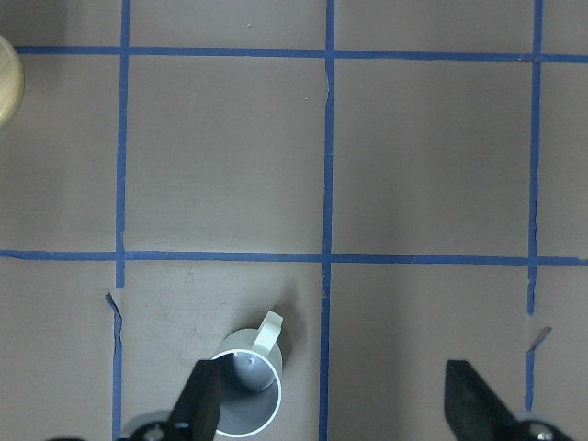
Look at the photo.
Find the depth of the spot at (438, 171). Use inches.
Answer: The spot at (438, 171) sits about 19.7 in away.
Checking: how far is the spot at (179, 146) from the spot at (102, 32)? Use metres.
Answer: The distance is about 0.162 m.
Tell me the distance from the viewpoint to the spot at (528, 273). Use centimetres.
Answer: 50.0 cm, roughly.
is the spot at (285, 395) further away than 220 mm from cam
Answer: Yes.
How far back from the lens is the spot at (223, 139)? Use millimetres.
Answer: It's roughly 500 mm from the lens.
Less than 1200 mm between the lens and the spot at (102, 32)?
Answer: Yes.
